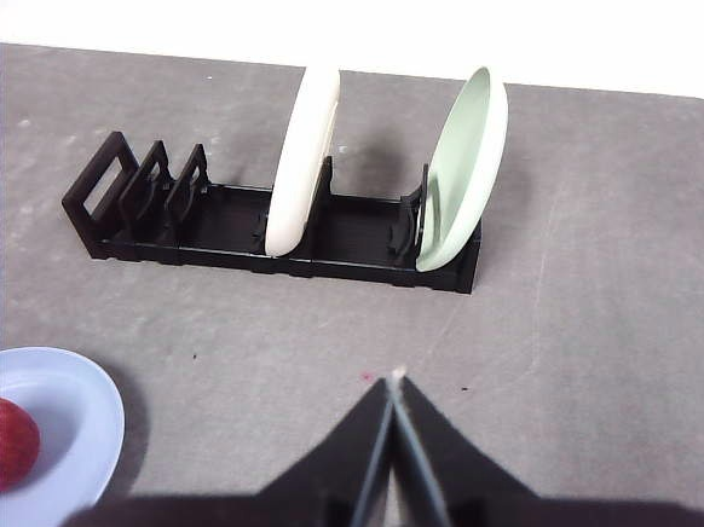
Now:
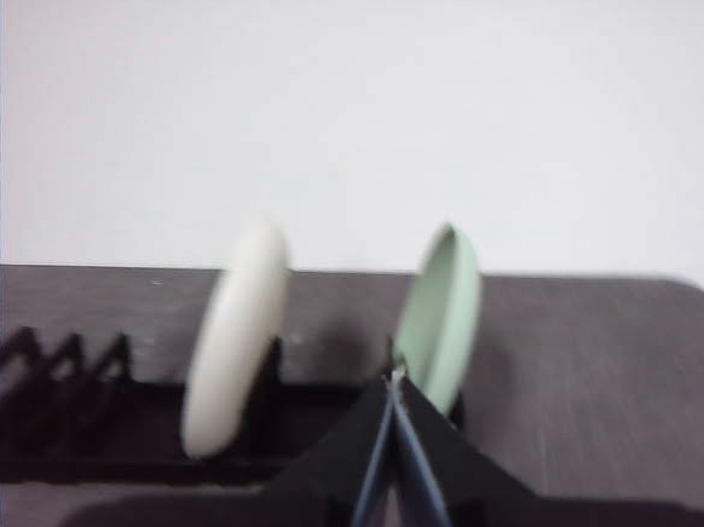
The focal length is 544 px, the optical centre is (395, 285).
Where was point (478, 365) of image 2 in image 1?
[501, 185]
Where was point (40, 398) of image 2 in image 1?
[142, 196]
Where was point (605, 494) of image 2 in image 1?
[583, 302]
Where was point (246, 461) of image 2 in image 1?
[307, 257]
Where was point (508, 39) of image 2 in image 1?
out of view
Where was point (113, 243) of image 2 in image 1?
[165, 31]
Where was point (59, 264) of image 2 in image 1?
[117, 49]
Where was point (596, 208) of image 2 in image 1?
[649, 23]
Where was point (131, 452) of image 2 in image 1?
[217, 242]
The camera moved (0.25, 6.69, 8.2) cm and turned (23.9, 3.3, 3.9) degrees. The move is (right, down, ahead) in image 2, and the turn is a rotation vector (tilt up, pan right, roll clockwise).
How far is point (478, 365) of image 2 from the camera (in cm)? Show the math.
Same point in image 1: (501, 185)
Lens distortion: small
Corrected for the turn = (501, 185) rotated by (-23.9, -3.3, -3.9) degrees = (470, 409)
Parallax in y = 409 − 365 = 44 px
Pixels from centre = 409 − 285 = 124 px
Depth = (focal length × move down − pixels from centre × move ahead) / parallax = (544 × 6.69 − 124 × 8.2) / 44 = (3639.36 − 1016.8) / 44 = 2622.56 / 44 = 59.6 cm
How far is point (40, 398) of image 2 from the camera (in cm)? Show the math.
Same point in image 1: (142, 196)
Lens distortion: small
Corrected for the turn = (142, 196) rotated by (-23.9, -3.3, -3.9) degrees = (97, 447)
Parallax in x = 97 − 40 = 57 px
Pixels from centre = 97 − 395 = -298 px
Depth = (focal length × move right − pixels from centre × move ahead) / parallax = (544 × 0.25 − (-298) × 8.2) / 57 = (136 − (-2443.6)) / 57 = 2579.6 / 57 = 45.3 cm
